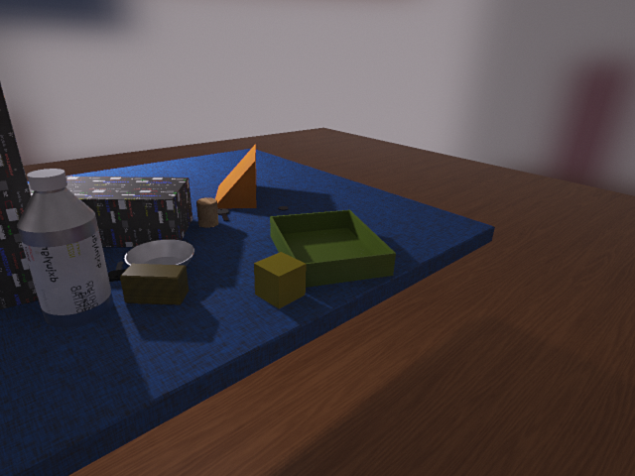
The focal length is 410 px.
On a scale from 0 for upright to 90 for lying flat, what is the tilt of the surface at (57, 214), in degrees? ~34°
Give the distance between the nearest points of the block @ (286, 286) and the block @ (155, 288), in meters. ~0.078 metres
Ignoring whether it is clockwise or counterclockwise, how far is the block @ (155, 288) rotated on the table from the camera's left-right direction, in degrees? ~1°
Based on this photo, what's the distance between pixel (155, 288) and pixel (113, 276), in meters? ~0.093 metres
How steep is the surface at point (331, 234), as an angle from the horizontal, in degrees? ~1°
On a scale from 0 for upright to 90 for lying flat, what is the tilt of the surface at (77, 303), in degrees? ~0°
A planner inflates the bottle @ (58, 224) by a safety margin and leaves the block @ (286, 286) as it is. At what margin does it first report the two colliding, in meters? ~0.155 metres
